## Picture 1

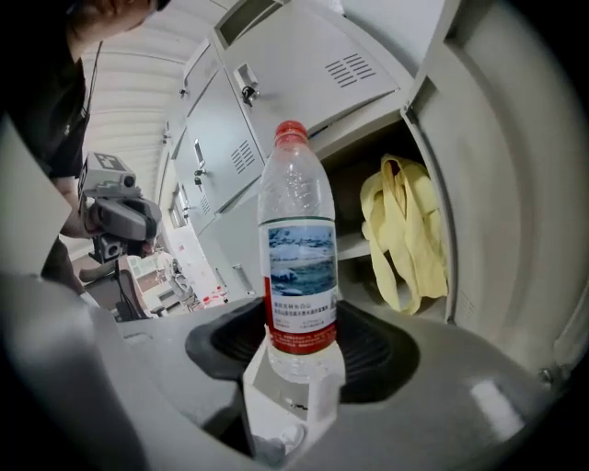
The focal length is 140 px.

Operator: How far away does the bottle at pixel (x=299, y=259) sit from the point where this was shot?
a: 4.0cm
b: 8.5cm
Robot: b: 8.5cm
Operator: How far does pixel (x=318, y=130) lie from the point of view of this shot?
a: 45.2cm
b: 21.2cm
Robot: b: 21.2cm
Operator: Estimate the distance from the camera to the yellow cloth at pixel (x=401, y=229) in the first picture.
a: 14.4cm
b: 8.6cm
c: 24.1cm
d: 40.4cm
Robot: c: 24.1cm
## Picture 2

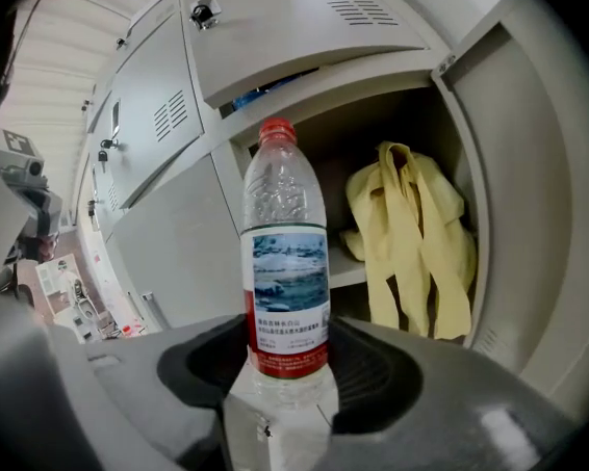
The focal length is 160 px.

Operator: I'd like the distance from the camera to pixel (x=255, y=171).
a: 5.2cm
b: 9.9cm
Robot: b: 9.9cm
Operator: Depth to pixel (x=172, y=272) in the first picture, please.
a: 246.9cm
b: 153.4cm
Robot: a: 246.9cm
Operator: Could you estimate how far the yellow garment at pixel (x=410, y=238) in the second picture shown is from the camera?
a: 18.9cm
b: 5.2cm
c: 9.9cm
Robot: a: 18.9cm
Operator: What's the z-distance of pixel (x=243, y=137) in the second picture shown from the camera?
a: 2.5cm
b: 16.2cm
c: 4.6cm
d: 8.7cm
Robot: b: 16.2cm
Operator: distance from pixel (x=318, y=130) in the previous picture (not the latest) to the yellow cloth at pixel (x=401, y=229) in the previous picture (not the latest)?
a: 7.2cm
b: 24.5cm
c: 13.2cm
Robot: b: 24.5cm
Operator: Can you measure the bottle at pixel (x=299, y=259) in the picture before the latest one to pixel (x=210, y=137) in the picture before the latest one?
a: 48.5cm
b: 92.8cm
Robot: a: 48.5cm
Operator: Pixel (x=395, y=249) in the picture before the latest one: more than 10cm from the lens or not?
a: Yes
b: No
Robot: a: Yes
